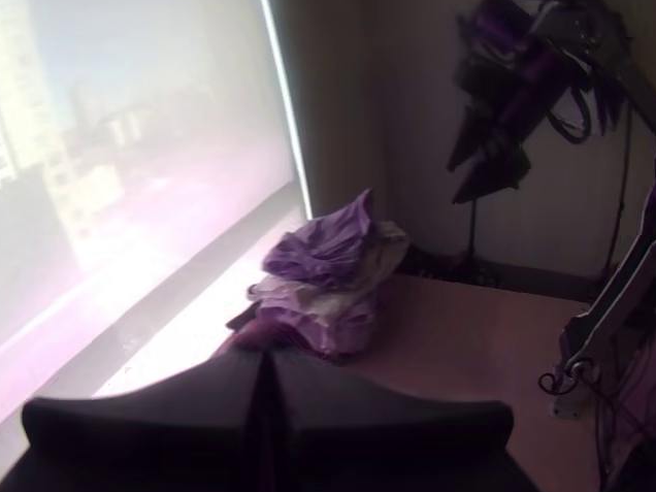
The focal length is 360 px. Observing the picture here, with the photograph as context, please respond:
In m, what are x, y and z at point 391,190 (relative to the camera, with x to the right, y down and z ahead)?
(0.364, -0.313, 1.983)

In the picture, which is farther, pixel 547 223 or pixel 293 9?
pixel 547 223

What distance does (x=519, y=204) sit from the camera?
5.743 ft

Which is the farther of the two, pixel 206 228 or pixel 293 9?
pixel 293 9

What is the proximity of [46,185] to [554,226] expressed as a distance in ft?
7.021

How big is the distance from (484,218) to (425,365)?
149.5cm

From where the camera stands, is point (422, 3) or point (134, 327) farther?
point (422, 3)

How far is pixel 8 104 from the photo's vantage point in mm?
352

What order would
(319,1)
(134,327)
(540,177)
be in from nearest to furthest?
(134,327), (319,1), (540,177)

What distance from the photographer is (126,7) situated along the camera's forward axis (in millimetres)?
512

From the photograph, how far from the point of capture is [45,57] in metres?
0.392

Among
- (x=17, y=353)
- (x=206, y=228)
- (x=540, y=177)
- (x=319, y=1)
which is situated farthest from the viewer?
(x=540, y=177)

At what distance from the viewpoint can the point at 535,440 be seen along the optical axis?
0.420 metres

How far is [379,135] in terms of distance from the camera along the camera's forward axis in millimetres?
1849

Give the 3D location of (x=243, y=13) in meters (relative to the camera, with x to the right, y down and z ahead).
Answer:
(-0.206, -0.657, 0.827)

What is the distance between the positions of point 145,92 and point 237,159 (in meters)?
0.317

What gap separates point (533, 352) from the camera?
0.573 m

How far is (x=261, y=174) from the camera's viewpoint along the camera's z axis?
97.2cm

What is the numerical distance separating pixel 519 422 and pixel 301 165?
960 millimetres

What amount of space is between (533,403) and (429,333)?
25.2cm

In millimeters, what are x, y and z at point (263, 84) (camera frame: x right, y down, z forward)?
(-170, -468, 938)

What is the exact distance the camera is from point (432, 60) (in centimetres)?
155.1

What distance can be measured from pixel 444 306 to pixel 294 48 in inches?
35.89
